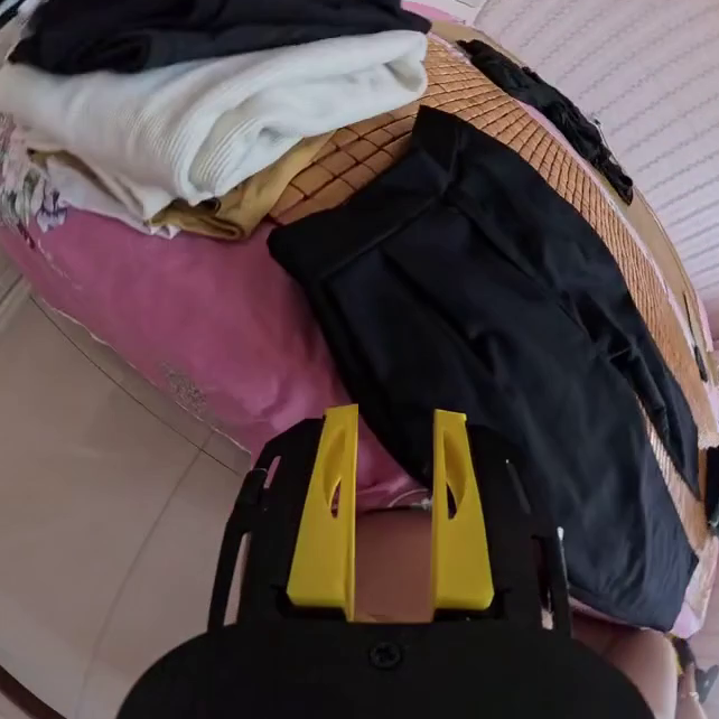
the surface at (481, 206) z-depth (mm): 301
farthest of the surface at (576, 412) and the surface at (304, 345): surface at (576, 412)
viewer distance to the surface at (282, 175) (mm): 256
foreground pick, the surface at (432, 169) vs the surface at (404, 361): surface at (404, 361)
the surface at (530, 211) z-depth (mm): 321
